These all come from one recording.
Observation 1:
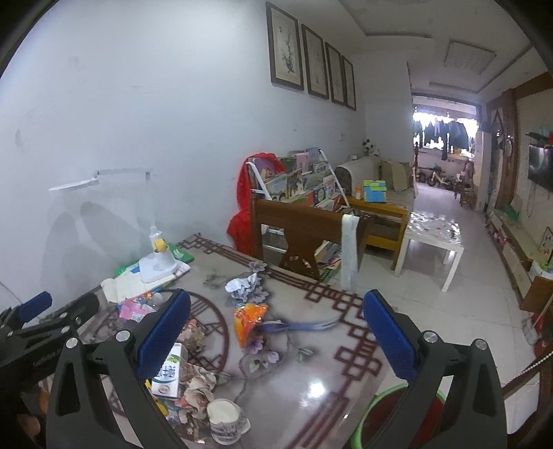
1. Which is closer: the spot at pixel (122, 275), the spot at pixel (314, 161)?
spot at pixel (122, 275)
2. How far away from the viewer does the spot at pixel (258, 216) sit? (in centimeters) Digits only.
74.1
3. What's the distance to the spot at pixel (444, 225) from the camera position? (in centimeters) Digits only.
151.9
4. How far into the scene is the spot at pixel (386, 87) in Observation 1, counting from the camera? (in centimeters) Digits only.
235.4
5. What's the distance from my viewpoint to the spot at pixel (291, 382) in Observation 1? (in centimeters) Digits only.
33.4
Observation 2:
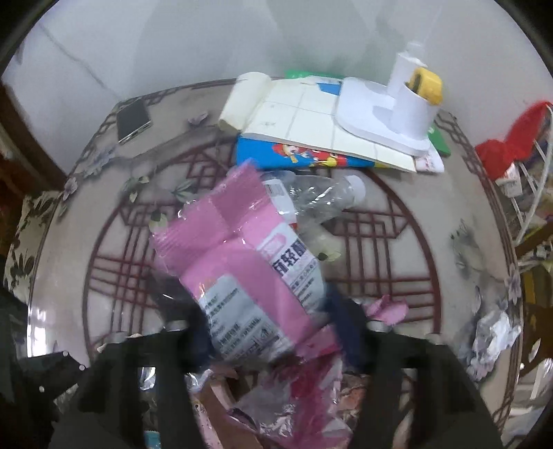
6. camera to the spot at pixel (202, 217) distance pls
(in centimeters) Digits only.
9.6
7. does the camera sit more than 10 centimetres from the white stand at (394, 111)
Yes
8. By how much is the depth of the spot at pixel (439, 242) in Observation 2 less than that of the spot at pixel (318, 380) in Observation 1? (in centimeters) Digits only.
12.6
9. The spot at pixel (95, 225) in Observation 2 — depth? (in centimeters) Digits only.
22.4
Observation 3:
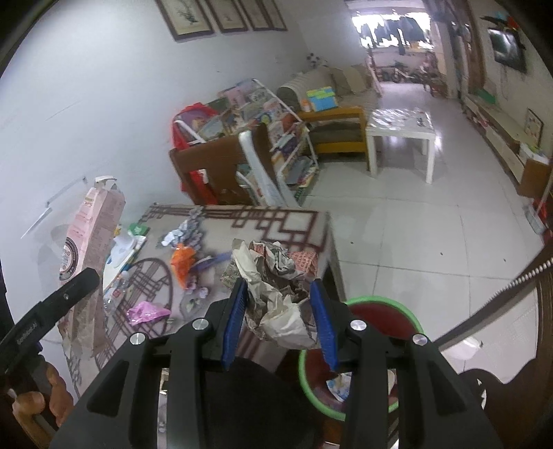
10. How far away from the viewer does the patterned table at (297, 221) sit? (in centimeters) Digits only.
48.1
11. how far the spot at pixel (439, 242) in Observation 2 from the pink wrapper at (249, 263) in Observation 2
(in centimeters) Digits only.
23.7
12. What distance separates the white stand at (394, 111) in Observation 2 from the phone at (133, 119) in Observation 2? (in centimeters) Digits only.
46.8
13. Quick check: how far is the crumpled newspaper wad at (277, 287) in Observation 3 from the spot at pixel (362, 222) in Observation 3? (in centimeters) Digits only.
138.2
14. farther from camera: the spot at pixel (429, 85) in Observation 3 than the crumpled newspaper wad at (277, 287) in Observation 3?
Yes
